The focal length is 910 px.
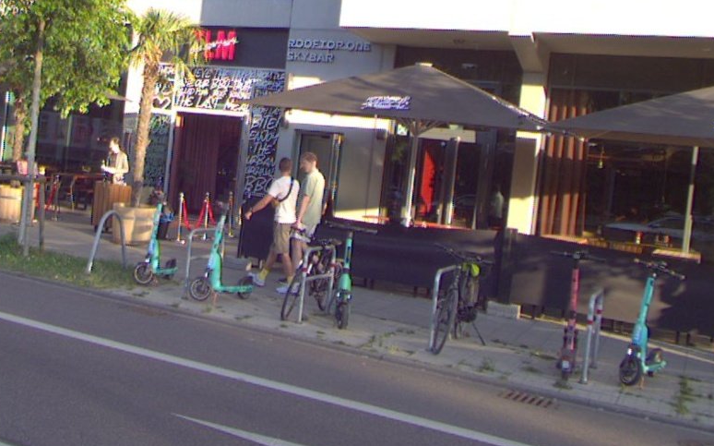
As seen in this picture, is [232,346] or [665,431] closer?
[665,431]

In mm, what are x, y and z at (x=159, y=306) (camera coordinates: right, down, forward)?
(-2408, 971, 10866)

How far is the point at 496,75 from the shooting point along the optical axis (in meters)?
19.1

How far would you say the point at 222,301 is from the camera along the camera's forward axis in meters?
11.7

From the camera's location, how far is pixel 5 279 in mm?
11307

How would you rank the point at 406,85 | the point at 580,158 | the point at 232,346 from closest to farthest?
the point at 232,346 < the point at 406,85 < the point at 580,158

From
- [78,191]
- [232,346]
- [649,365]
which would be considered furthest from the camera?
[78,191]

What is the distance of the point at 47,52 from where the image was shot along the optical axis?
1305 cm

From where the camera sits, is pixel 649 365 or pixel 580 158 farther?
pixel 580 158

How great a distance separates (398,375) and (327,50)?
12.1 metres

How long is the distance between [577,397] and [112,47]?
8.44 meters

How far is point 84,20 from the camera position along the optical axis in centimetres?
1225

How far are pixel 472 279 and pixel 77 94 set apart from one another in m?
6.46

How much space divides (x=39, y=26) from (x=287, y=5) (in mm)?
8308

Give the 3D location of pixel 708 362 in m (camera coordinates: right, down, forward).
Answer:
(4.03, 1.57, 11.85)

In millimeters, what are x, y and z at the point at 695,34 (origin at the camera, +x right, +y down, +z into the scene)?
(5308, -2948, 15871)

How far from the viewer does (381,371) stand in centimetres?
908

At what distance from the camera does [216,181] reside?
2285 centimetres

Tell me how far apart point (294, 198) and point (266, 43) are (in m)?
8.86

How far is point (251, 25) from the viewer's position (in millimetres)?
20665

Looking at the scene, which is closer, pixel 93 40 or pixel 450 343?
pixel 450 343

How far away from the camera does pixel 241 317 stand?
1083cm

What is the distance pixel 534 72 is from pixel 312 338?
9.87m
